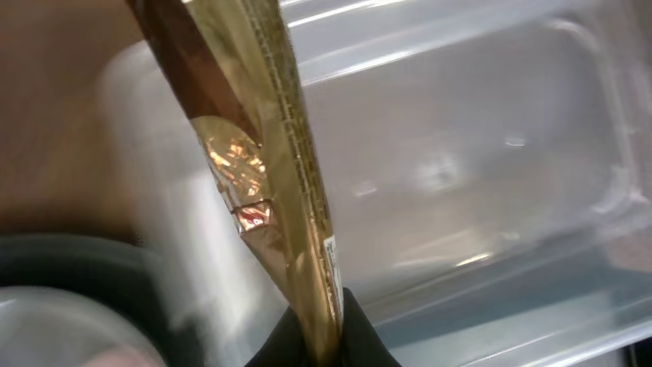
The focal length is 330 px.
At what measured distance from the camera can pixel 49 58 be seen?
22.6 centimetres

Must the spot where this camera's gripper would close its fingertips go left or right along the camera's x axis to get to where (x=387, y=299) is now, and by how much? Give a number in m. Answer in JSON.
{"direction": "right", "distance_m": 0.047}

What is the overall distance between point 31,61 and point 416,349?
0.335 m

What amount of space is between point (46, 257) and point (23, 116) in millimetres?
98

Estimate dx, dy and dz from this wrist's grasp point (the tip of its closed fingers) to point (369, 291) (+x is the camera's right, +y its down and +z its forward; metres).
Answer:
(0.034, 0.044, 0.146)

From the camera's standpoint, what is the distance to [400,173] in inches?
9.46

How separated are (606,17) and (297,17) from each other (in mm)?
219

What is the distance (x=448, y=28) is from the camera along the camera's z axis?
0.236m

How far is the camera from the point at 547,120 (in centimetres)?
24.5

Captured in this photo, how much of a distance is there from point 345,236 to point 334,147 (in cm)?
6.4

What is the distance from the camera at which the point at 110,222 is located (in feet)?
0.764

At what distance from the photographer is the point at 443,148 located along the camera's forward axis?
0.793 ft

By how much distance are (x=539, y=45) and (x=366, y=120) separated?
13.9 cm

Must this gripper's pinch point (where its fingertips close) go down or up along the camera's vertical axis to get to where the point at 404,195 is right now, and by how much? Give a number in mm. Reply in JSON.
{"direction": "up", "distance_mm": 26}

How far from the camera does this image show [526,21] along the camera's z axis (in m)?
0.238

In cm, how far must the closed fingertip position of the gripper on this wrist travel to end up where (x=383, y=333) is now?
16.4

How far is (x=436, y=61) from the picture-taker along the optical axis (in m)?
0.238

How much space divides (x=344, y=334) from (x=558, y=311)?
246mm

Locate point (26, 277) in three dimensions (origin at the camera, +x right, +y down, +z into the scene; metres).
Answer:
(-0.203, 0.065, 0.225)

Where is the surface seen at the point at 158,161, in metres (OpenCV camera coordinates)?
(-0.116, -0.015, 0.232)

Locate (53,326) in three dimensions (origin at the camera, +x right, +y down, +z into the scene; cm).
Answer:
(-18.7, 9.9, 22.6)

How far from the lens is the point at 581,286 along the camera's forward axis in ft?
0.772
